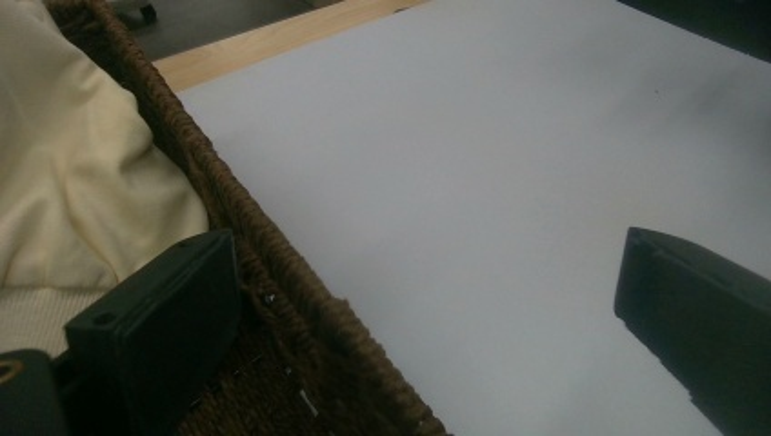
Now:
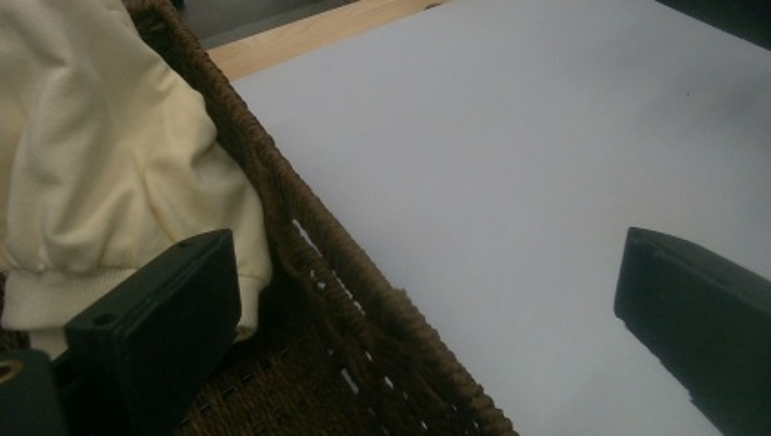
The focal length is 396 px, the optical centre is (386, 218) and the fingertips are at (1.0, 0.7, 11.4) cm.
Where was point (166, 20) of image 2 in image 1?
[98, 17]
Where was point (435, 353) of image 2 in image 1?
[377, 371]
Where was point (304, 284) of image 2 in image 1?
[252, 297]
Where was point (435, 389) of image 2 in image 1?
[383, 412]
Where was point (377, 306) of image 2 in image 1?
[317, 318]
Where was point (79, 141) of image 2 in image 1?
out of view
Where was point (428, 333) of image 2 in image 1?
[370, 348]
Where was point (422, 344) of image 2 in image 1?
[363, 361]
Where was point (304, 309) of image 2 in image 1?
[261, 325]
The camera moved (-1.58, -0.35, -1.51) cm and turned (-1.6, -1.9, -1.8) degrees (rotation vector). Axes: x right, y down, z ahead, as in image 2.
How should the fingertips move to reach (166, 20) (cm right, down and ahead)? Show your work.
Match in image 1: (98, 17)
Lens distortion: small
Without the rotation = (98, 17) rotated by (1.6, 1.9, 1.8) degrees = (120, -1)
Shift in x = 120 - 166 = -46 px
Pixels from centre = 120 - 386 = -266 px
Depth = (focal length · move right - pixels from centre · move ahead) / shift = (396 · (-1.58) - (-266) · (-1.51)) / (-46) = (-625.68 - 401.66) / (-46) = -1027.34 / (-46) = 22.3 cm
Right of the camera ≈ -12.5 cm
Down from the camera ≈ -11.2 cm
From the fingertips = (right, down, depth) - fingertips = (-12.5, -11.2, 22.3) - (1.0, 0.7, 11.4) = (-13.5, -11.9, 10.9) cm
If I closed now, would that point be between the fingertips? no
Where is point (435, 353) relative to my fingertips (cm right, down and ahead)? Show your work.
Match in image 1: (377, 371)
Lens distortion: small
Without the rotation = (377, 371) rotated by (1.6, 1.9, 1.8) degrees = (386, 358)
Shift in x = 386 - 435 = -49 px
Pixels from centre = 386 - 386 = 0 px
Depth = (focal length · move right - pixels from centre · move ahead) / shift = (396 · (-1.58) - 0 · (-1.51)) / (-49) = (-625.68 - 0) / (-49) = -625.68 / (-49) = 12.8 cm
Right of the camera = (x - centre x) · depth / focal length = (435 - 386) · 12.8 / 396 = 1.6 cm
Down from the camera = (y - centre y) · depth / focal length = (353 - 218) · 12.8 / 396 = 4.4 cm
From the fingertips = (right, down, depth) - fingertips = (1.6, 4.4, 12.8) - (1.0, 0.7, 11.4) = (0.6, 3.7, 1.4) cm
If I closed now, would that point be between the fingertips? no
